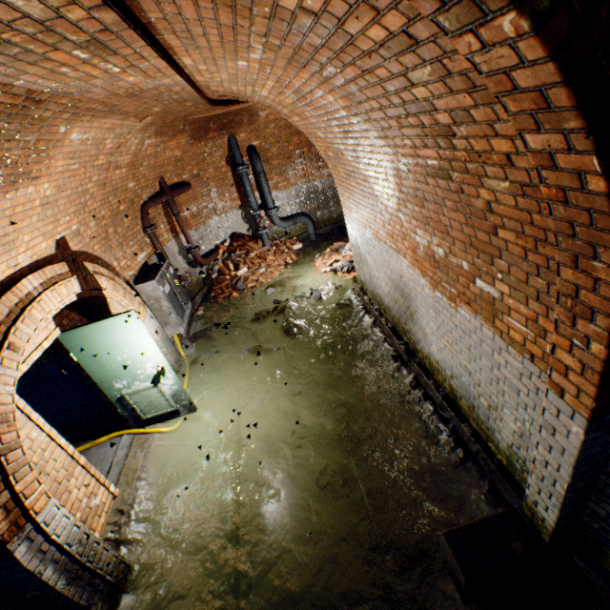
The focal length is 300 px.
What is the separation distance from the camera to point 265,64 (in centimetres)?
242

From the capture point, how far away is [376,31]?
1.26 meters

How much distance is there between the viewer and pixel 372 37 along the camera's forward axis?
1324 mm

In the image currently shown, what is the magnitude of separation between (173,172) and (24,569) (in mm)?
7750

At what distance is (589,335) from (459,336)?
1.79m

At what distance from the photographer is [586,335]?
1439 mm

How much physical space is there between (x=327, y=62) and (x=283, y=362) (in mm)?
5025

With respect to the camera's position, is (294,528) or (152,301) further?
(152,301)

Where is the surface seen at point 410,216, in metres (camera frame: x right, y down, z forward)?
(1.13, -0.94, 3.26)

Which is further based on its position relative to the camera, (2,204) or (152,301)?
(152,301)

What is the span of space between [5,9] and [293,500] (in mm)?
4795

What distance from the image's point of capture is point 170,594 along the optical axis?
3.37 metres

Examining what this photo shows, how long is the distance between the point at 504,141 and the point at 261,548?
458 cm

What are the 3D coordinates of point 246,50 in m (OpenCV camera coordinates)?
(-0.42, -1.82, 2.18)

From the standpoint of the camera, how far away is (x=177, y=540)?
3.81m

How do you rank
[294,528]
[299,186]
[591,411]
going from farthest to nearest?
[299,186] > [294,528] > [591,411]

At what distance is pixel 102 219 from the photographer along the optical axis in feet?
17.7

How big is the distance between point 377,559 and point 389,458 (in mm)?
1088

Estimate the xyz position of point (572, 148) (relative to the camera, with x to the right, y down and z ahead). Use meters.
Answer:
(0.84, -0.49, 0.96)

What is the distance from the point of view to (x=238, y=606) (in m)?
3.29

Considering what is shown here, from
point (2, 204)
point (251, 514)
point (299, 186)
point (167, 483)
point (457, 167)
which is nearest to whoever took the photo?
point (457, 167)

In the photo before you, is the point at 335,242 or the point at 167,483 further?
the point at 335,242

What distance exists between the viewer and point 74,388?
5.00m
